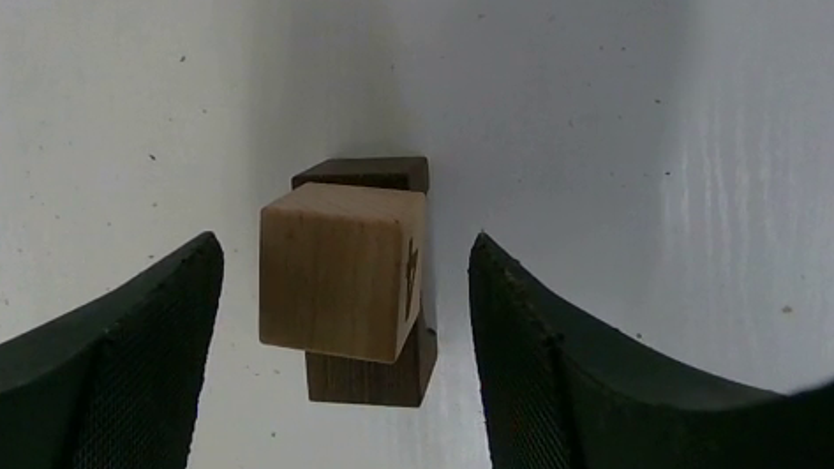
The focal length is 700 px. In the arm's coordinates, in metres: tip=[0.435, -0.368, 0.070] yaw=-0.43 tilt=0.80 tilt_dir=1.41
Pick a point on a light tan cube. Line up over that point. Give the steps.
Light tan cube: at (337, 272)
Spot straight below the gripper: (340, 247)
Gap right in the picture ≈ 0.002 m
Gap up in the picture ≈ -0.002 m
Picture right, in the arm's axes = (cos(yaw), sin(yaw)) = (cos(-0.43), sin(-0.43)) = (0.909, -0.417)
Picture up, in the arm's axes = (-sin(yaw), cos(yaw)) = (0.417, 0.909)
Move = gap right × picture right + gap up × picture up = 0.002 × (0.909, -0.417) + (-0.002) × (0.417, 0.909) = (0.001, -0.003) m
New position = tip + move = (0.435, -0.368) + (0.001, -0.003) = (0.436, -0.371) m
Distance to move = √(0.001² + (-0.003)²) = 0.003 m
Lined up before moving (within 0.02 m)? 0.003 < 0.02, so yes
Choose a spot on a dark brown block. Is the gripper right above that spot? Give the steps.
Dark brown block: at (369, 378)
Spot straight below the gripper: (340, 247)
Gap right in the picture ≈ 0.001 m
Gap up in the picture ≈ -0.037 m
Picture right, in the arm's axes = (cos(yaw), sin(yaw)) = (cos(-0.43), sin(-0.43)) = (0.909, -0.417)
Picture up, in the arm's axes = (-sin(yaw), cos(yaw)) = (0.417, 0.909)
Move = gap right × picture right + gap up × picture up = 0.001 × (0.909, -0.417) + (-0.037) × (0.417, 0.909) = (-0.015, -0.034) m
New position = tip + move = (0.435, -0.368) + (-0.015, -0.034) = (0.420, -0.402) m
Distance to move = √((-0.015)² + (-0.034)²) = 0.037 m
Lined up (within 0.02 m)? 0.037 ≥ 0.02, so no
